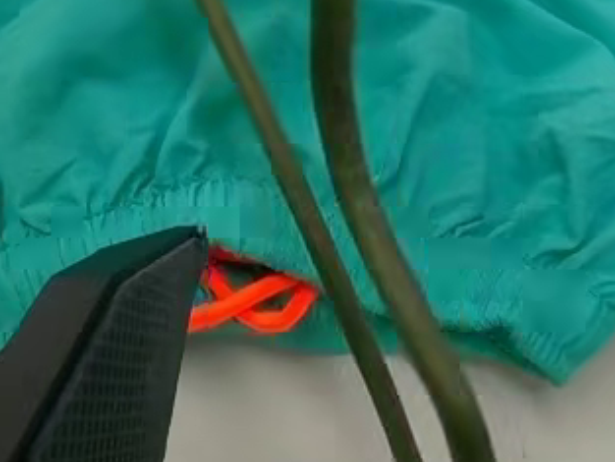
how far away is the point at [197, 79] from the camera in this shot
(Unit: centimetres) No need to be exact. I'd say 20 cm.
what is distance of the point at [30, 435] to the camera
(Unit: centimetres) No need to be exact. Somewhere near 6 cm.
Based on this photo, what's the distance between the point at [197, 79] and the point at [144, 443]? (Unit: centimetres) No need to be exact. Estimated: 13 cm.
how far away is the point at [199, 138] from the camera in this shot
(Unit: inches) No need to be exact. The camera is 8 in from the point at [199, 138].
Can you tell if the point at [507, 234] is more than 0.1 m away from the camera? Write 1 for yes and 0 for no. 1
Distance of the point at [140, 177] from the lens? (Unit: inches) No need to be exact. The point at [140, 177] sits about 8 in away.
